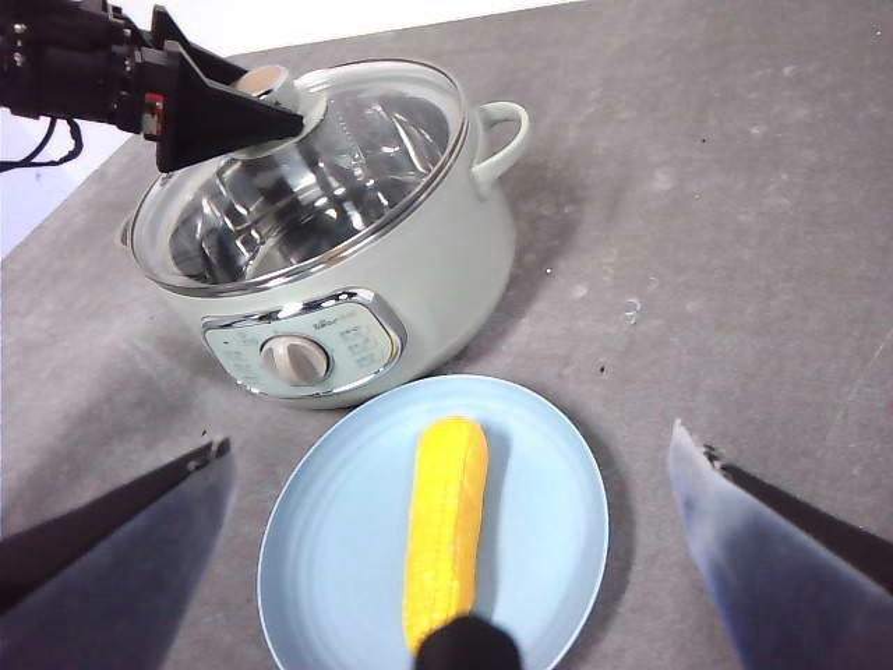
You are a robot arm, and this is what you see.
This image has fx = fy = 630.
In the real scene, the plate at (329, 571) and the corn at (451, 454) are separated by 10 centimeters, point to point.
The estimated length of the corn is 11 centimeters.
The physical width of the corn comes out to 4 centimeters.
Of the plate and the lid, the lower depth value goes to the plate.
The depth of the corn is 35 centimeters.
